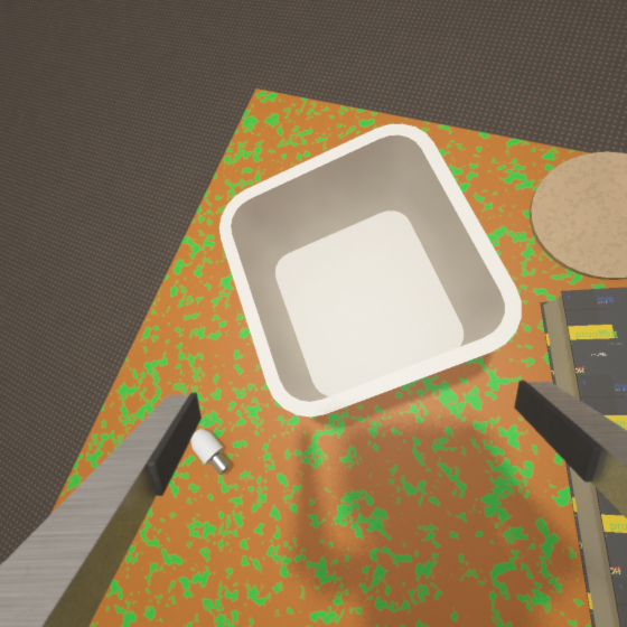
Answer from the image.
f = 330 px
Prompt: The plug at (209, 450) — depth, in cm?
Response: 24.2 cm

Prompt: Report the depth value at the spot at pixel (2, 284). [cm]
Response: 127.6 cm

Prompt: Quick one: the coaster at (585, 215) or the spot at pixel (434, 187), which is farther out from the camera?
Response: the coaster at (585, 215)

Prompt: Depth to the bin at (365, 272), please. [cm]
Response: 26.0 cm

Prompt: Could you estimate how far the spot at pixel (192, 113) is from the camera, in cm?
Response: 126.6 cm

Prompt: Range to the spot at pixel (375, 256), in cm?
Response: 26.1 cm

